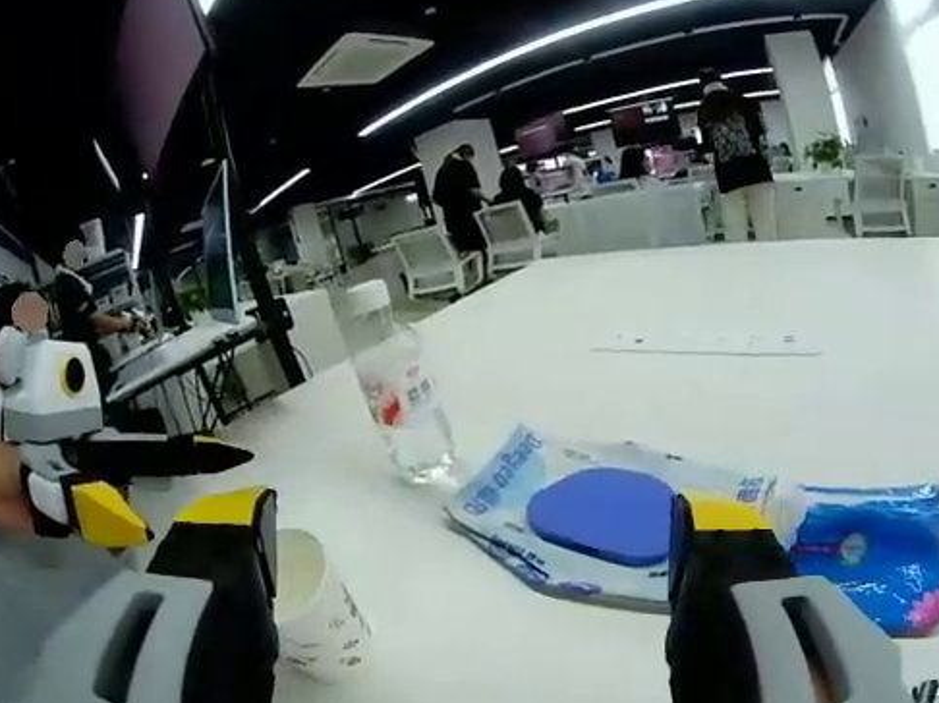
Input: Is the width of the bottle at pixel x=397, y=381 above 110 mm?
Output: No
